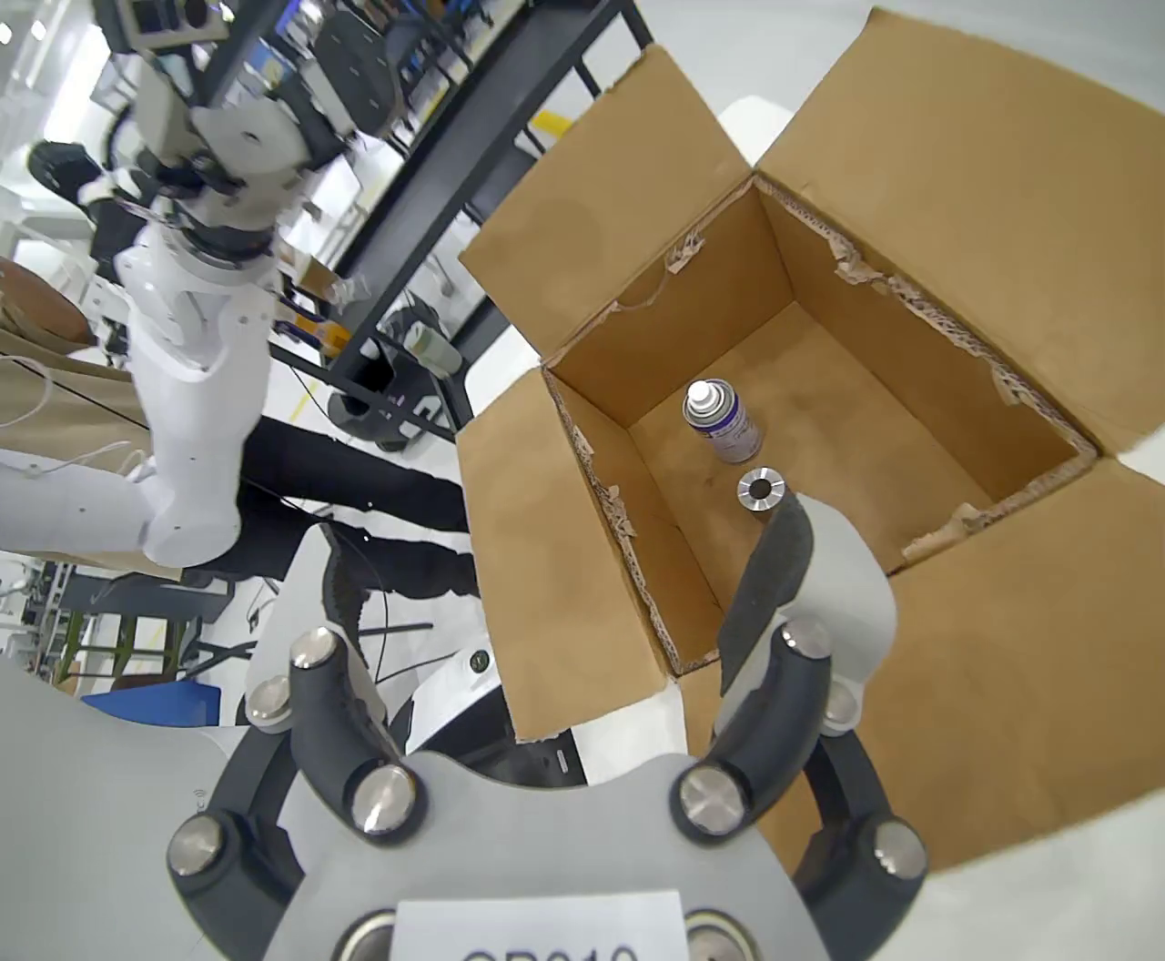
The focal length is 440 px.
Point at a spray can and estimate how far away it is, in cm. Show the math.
Location: (718, 423)
Edge pixels: (704, 437), (742, 401)
Apparent size = √((742 − 704)² + (437 − 401)²) = 52 px
Physical size ≈ 4.3 cm
Depth = focal length × physical size / apparent size = 440 × 4.3 / 52 = 36.4 cm
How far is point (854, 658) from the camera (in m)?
0.077
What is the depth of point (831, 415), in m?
0.394
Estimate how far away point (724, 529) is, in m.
0.423
